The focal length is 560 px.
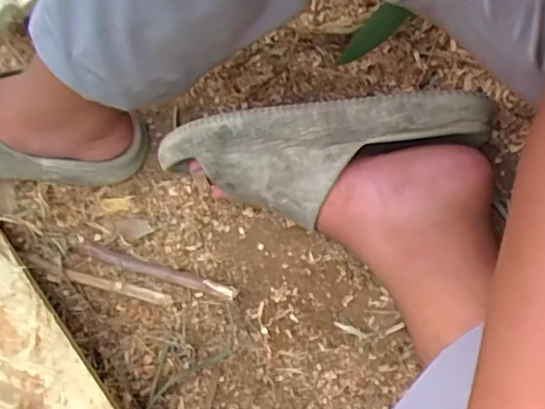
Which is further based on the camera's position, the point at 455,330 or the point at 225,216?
the point at 225,216

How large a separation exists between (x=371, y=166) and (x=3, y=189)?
44.1cm

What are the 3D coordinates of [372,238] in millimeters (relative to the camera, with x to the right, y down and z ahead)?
(81, 27, 453)

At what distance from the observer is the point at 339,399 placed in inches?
20.30

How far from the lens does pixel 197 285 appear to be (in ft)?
1.867

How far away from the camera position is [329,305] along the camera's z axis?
53.1cm

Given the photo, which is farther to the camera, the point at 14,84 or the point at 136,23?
the point at 14,84

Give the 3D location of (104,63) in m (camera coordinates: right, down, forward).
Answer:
(-0.136, -0.114, 0.452)

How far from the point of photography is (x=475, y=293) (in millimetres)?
420

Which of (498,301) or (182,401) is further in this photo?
(182,401)

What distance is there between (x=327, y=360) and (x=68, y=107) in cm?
34.4

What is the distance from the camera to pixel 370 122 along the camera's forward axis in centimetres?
45.9

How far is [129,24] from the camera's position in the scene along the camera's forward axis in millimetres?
399

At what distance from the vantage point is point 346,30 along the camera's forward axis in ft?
1.939

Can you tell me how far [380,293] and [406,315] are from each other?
0.065 m

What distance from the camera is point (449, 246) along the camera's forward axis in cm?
43.2

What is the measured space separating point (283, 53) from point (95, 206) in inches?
10.64

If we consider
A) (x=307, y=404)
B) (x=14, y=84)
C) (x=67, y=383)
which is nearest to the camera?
(x=67, y=383)

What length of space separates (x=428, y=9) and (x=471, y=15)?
0.090 feet

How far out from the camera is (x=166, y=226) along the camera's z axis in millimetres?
608

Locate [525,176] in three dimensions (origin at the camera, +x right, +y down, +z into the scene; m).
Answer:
(0.135, -0.015, 0.298)

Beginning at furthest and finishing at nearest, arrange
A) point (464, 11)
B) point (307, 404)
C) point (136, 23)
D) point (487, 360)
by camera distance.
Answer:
point (307, 404)
point (136, 23)
point (464, 11)
point (487, 360)

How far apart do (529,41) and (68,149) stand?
0.454 meters
